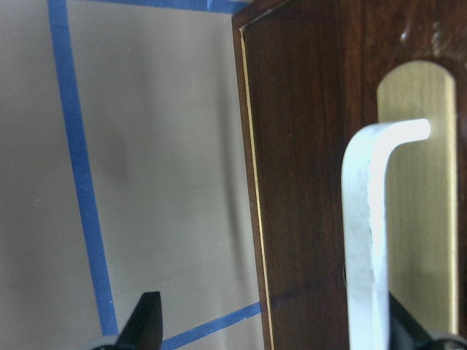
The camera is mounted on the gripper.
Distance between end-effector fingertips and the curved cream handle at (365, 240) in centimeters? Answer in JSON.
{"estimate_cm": 6.3}

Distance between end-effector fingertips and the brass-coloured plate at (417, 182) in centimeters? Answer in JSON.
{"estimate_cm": 8.5}

